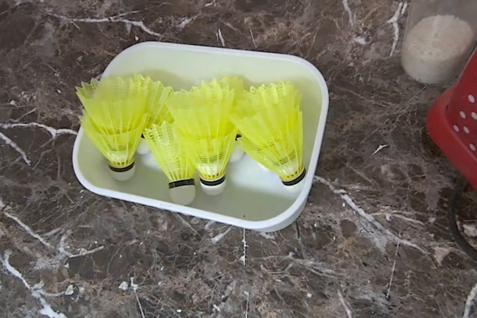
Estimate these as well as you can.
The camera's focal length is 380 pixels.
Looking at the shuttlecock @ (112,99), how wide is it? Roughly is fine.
I'd put it at 6 centimeters.
